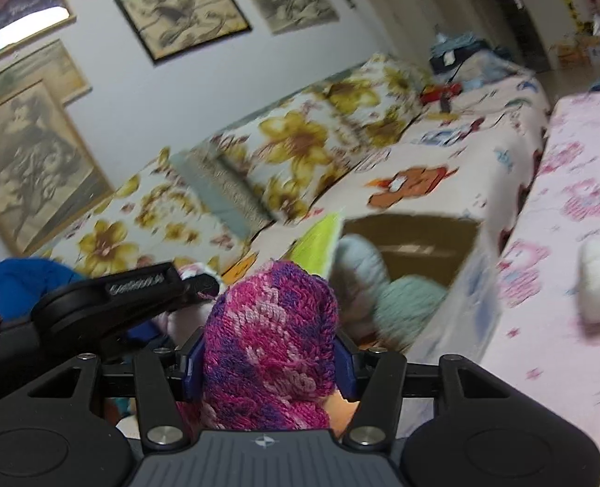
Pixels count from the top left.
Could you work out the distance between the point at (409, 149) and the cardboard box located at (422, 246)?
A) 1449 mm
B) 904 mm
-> B) 904 mm
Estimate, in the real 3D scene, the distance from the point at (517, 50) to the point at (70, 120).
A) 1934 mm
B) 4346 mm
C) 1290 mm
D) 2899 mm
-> B) 4346 mm
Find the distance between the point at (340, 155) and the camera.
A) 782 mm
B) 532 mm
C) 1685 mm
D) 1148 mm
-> D) 1148 mm
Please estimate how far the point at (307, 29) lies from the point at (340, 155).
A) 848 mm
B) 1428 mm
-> A) 848 mm
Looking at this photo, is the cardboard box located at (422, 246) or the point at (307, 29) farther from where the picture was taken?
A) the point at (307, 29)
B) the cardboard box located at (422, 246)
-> A) the point at (307, 29)
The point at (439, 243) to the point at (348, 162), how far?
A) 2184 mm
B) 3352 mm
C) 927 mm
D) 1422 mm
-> C) 927 mm
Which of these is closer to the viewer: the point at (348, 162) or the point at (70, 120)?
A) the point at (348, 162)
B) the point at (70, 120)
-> B) the point at (70, 120)
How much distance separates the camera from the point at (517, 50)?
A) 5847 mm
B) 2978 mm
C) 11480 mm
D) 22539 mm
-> B) 2978 mm
